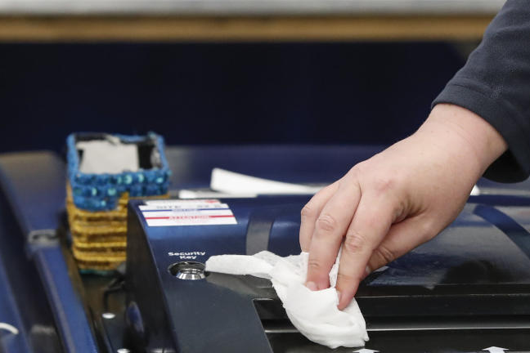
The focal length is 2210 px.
If I'm looking through this camera, how far away is the blue and yellow crocheted item at (110, 197) in feet? Digits only. -> 5.2
Work out how far the white paper wipe is from the camera's viewpoint. Report lengths in feet. Digits only. -> 4.4
Tell me how long the blue and yellow crocheted item at (110, 197) is, end to end. Report lengths in feet. Digits only. -> 0.3
Calculate the distance from the blue and yellow crocheted item at (110, 197) to the white paper wipe at (299, 297). Report lengths in feet. Digits only. -> 1.0
For a two-finger grasp, how wide is the blue and yellow crocheted item at (110, 197) in feet? Digits only. -> 0.2
